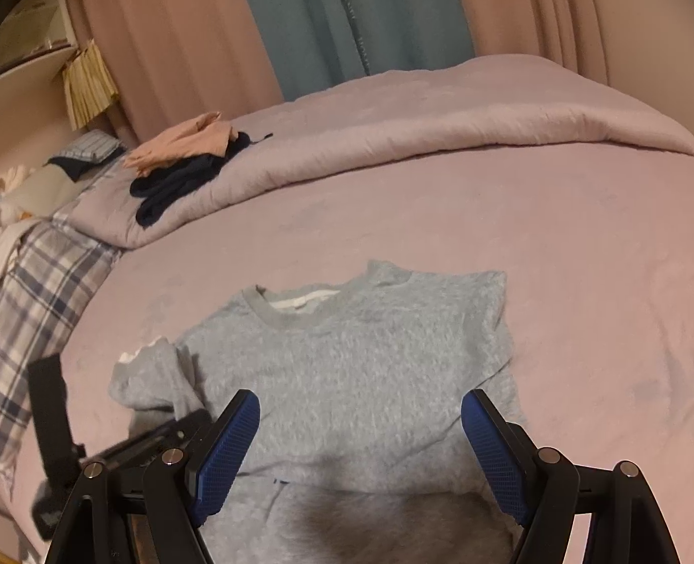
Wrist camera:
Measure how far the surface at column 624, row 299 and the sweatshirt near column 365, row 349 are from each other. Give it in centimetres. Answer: approximately 25.4 centimetres
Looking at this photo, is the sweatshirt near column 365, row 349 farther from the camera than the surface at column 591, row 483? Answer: yep
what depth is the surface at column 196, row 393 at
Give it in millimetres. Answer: approximately 281 millimetres
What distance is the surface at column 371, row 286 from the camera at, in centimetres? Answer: approximately 29.8 centimetres
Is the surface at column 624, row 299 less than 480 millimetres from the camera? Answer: yep
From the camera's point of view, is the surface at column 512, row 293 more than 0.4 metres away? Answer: nope
